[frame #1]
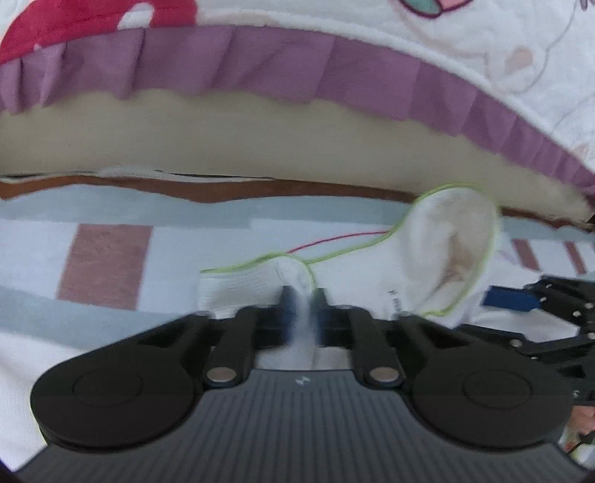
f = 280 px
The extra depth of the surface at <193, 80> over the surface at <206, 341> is 5.8 cm.
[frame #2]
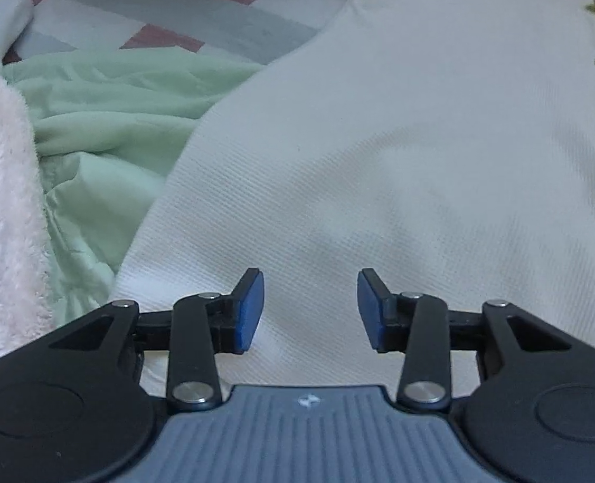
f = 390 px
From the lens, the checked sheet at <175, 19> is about 29.9 cm away.
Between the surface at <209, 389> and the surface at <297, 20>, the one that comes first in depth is the surface at <209, 389>.
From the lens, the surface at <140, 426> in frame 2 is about 5.4 cm away.
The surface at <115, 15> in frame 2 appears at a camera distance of 29.8 cm.
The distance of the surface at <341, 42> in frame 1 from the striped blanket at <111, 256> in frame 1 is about 24.6 cm.
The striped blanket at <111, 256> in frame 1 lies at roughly 20.7 cm from the camera.
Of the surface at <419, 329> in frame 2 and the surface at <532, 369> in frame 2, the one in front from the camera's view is the surface at <532, 369> in frame 2.
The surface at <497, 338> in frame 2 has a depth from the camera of 8.1 cm.
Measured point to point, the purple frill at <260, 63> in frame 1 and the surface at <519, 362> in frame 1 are 19.2 cm apart.
